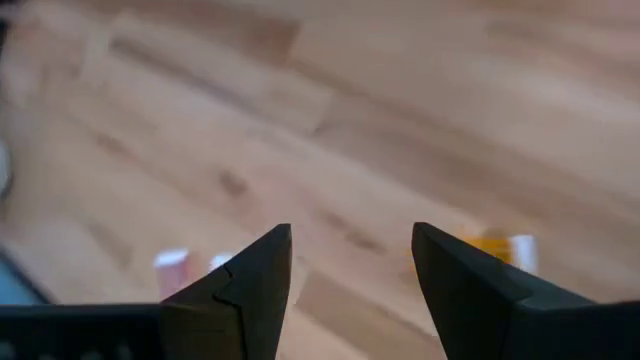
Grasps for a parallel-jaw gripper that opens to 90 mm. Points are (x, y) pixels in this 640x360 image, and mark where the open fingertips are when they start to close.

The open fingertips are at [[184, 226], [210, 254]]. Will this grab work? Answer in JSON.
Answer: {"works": false, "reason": "misses"}

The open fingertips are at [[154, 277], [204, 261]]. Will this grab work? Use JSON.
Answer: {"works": false, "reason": "slips"}

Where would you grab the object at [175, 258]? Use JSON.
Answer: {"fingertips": [[168, 250], [186, 270]]}

